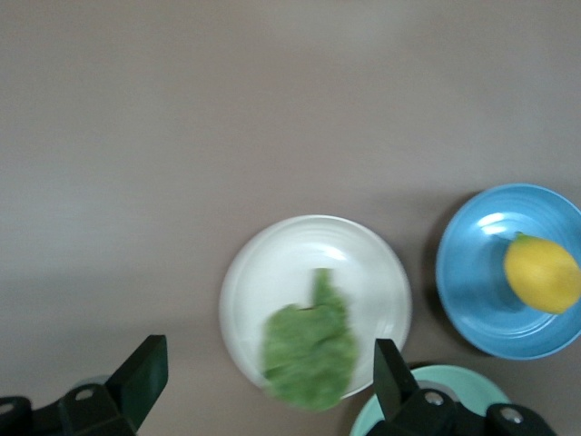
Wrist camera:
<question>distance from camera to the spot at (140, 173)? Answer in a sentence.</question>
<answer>The camera sees the spot at (140, 173) at a depth of 38.2 centimetres.</answer>
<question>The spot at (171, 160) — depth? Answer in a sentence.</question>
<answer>The camera sees the spot at (171, 160) at a depth of 38.5 centimetres.</answer>
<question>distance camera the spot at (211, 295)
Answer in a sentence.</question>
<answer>Looking through the camera, the spot at (211, 295) is about 38.5 centimetres away.</answer>
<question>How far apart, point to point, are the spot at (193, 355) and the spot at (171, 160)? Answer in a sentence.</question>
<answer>The segment joining the spot at (193, 355) and the spot at (171, 160) has a length of 21.5 centimetres.</answer>
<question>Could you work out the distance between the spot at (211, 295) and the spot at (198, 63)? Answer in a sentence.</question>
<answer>The 3D distance between the spot at (211, 295) and the spot at (198, 63) comes to 25.8 centimetres.</answer>
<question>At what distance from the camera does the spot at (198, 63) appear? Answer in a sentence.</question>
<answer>The estimated depth of the spot at (198, 63) from the camera is 38.9 centimetres.</answer>
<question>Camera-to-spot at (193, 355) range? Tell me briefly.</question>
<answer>The spot at (193, 355) is at a depth of 38.2 centimetres.</answer>
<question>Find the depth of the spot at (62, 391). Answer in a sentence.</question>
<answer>The distance between the lens and the spot at (62, 391) is 36.9 centimetres.</answer>
